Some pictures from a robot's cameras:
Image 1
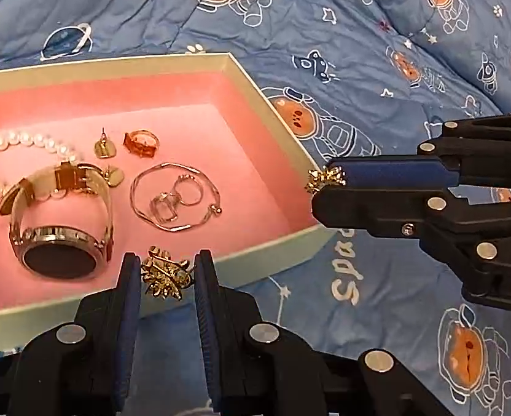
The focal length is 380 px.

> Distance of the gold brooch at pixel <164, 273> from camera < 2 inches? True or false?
False
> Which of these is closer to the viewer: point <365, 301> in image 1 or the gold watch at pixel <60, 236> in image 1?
The gold watch at pixel <60, 236> in image 1 is closer to the camera.
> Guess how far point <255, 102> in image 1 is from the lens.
The depth is 9.7 inches.
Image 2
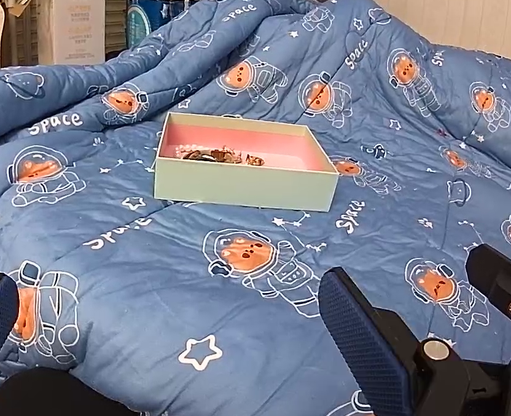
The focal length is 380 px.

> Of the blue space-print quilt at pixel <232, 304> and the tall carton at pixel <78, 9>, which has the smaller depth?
The blue space-print quilt sits closer.
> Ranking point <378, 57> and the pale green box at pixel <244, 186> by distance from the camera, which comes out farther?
The farther one is point <378, 57>.
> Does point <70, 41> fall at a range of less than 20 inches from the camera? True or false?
False
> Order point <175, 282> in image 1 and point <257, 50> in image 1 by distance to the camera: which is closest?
The nearer one is point <175, 282> in image 1.
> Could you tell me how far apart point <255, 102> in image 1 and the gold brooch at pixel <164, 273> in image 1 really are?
It comes to 6.1 inches.
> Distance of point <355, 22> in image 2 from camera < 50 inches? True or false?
True
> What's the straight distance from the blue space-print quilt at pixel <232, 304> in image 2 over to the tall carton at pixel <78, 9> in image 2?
My estimate is 26.7 inches.
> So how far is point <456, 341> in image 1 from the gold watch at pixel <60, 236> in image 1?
I get 10.6 inches.
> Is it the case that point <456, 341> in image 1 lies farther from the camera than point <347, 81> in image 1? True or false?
False
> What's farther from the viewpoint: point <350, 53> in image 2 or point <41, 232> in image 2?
Looks like point <350, 53> in image 2.
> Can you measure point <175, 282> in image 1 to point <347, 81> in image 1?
About 13.4 inches.
